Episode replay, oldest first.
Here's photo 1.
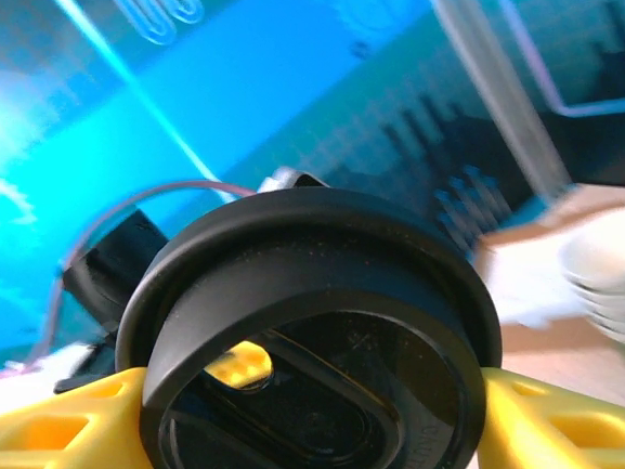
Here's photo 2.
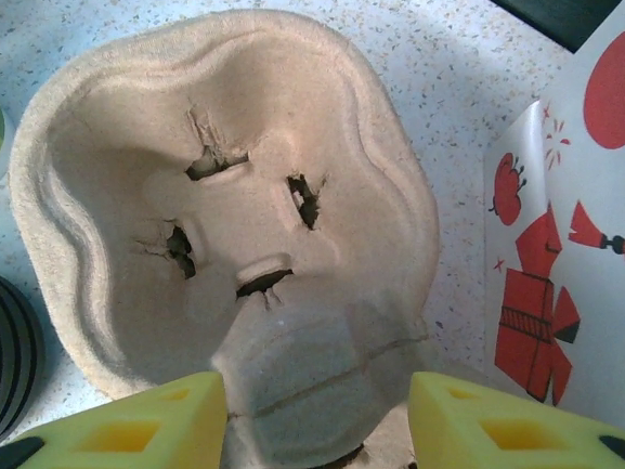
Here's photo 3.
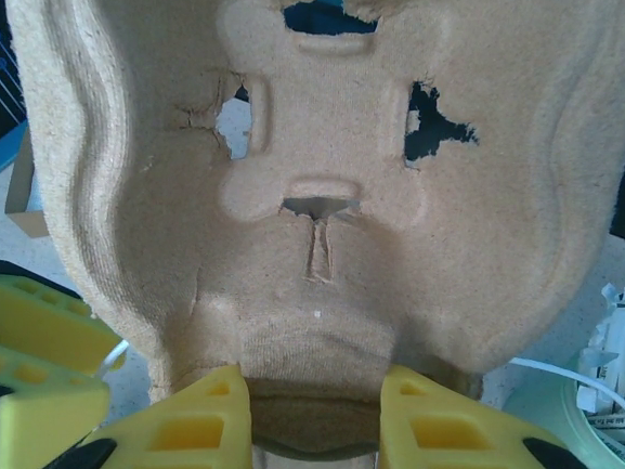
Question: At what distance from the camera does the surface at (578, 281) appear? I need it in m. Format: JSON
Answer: {"estimate_m": 0.079}

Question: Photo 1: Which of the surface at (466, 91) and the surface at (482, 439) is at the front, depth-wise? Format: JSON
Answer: {"estimate": "surface at (482, 439)"}

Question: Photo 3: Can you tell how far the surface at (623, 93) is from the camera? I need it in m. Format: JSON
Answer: {"estimate_m": 0.070}

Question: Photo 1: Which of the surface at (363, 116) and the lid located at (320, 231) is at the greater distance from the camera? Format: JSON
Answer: {"estimate": "surface at (363, 116)"}

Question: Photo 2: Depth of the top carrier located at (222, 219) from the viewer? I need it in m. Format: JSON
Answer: {"estimate_m": 0.155}

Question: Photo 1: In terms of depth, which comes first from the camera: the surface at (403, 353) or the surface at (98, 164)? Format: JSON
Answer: {"estimate": "surface at (403, 353)"}

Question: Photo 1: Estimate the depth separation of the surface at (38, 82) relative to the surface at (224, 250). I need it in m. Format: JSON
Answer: {"estimate_m": 0.524}

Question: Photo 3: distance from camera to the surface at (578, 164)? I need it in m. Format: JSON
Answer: {"estimate_m": 0.074}

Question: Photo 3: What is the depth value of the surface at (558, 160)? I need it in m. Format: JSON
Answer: {"estimate_m": 0.076}

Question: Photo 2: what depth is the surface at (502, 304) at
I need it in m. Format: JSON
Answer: {"estimate_m": 0.197}

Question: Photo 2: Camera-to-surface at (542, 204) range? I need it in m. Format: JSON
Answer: {"estimate_m": 0.168}

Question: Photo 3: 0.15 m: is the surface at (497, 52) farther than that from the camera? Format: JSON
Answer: {"estimate": false}

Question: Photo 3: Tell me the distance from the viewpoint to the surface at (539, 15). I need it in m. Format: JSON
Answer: {"estimate_m": 0.075}

